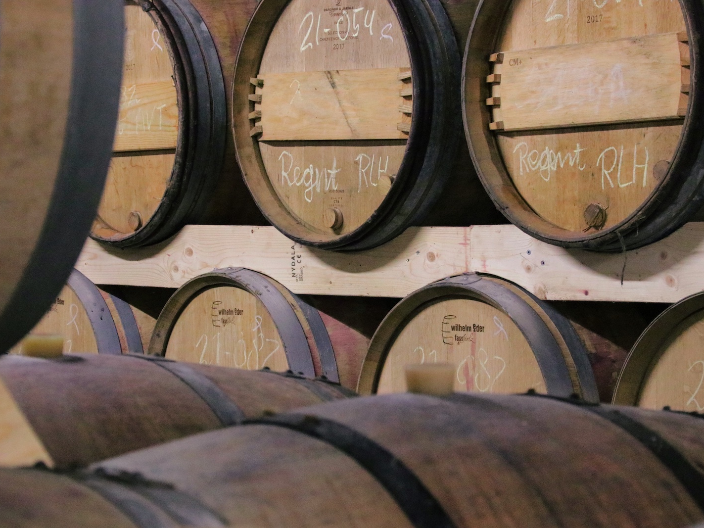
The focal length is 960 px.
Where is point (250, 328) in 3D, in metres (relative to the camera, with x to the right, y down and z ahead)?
(-0.39, 0.25, 3.64)

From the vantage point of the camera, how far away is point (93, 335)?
4.31m

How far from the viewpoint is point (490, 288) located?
9.54 ft

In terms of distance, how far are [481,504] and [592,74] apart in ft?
5.45

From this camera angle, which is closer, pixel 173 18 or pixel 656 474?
pixel 656 474

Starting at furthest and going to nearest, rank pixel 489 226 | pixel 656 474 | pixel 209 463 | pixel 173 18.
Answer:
pixel 173 18 > pixel 489 226 > pixel 656 474 > pixel 209 463

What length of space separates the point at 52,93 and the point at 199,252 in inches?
111

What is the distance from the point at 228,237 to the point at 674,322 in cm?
185

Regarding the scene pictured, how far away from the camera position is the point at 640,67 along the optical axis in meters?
2.59

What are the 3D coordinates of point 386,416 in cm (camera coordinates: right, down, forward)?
(6, 25, 155)

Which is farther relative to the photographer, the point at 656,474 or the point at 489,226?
the point at 489,226

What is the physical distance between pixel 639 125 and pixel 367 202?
1.00 metres

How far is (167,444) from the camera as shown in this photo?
1514 mm

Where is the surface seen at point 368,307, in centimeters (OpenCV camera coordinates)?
(6, 16, 366)

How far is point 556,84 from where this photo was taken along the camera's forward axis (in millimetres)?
2800

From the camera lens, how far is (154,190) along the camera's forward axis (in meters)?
4.03

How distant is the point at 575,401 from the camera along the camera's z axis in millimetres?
1831

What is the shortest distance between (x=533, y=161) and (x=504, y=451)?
1.58m

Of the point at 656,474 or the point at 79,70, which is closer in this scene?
the point at 79,70

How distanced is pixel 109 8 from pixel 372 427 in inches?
29.0

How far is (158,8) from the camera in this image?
148 inches

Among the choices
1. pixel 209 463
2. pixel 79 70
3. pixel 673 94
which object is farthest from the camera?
pixel 673 94

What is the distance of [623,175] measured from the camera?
2676 mm
